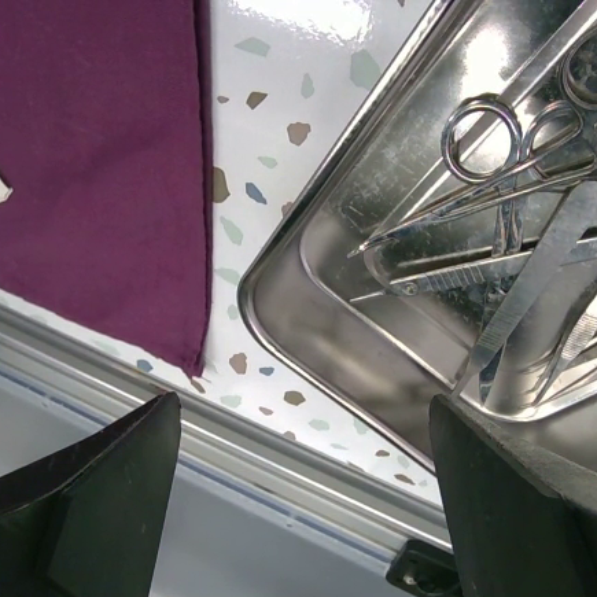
Would the gripper fingertips undershoot the cloth at (x=80, y=96) given a forward move of 6 centimetres? (Y/N) Answer: Y
To line the gripper up with the cloth at (x=80, y=96) along the image's horizontal axis, should it move left or right? Answer: left
